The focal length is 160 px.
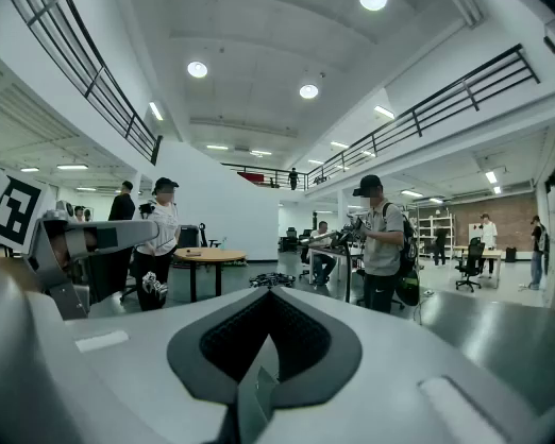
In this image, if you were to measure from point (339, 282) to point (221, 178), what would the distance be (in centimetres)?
384.0

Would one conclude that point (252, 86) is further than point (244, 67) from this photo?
Yes

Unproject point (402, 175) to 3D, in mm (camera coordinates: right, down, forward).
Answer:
(3135, -1103, 3351)

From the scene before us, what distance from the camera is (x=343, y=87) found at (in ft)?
12.018

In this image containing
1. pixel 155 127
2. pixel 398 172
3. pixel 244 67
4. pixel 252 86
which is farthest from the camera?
pixel 155 127

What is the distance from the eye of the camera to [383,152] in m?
3.214

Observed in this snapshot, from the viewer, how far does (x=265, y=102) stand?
470.5 centimetres

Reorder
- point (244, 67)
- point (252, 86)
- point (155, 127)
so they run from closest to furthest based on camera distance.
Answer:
point (244, 67)
point (252, 86)
point (155, 127)

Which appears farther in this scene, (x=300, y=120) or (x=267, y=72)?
(x=300, y=120)

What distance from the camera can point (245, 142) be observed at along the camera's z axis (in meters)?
7.128

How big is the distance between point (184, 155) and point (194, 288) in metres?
3.650

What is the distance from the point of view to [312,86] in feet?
10.241

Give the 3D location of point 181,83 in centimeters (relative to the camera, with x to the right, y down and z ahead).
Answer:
(-310.5, -442.6, 360.7)

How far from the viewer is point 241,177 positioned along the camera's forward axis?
14.471 ft

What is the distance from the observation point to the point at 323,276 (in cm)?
291.8

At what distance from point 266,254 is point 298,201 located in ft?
8.702

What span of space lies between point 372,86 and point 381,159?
202.1 centimetres

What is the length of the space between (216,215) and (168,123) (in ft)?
15.202

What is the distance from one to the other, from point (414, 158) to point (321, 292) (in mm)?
2922

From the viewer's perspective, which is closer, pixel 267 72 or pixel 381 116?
pixel 267 72

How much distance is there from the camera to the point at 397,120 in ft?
8.251

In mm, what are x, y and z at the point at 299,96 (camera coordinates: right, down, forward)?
(738, -4082, 4331)

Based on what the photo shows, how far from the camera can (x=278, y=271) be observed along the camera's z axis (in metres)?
3.781
